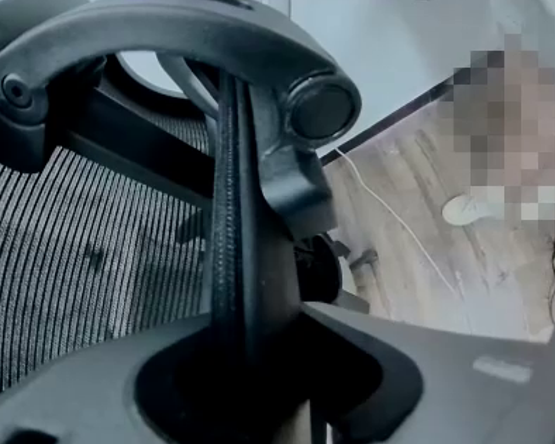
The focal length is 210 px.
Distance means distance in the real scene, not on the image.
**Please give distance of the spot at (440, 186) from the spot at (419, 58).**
56.7cm.

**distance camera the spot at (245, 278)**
8.1cm.

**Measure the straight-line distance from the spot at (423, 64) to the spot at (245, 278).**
115.4cm.

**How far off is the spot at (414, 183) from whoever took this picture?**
86.4cm.

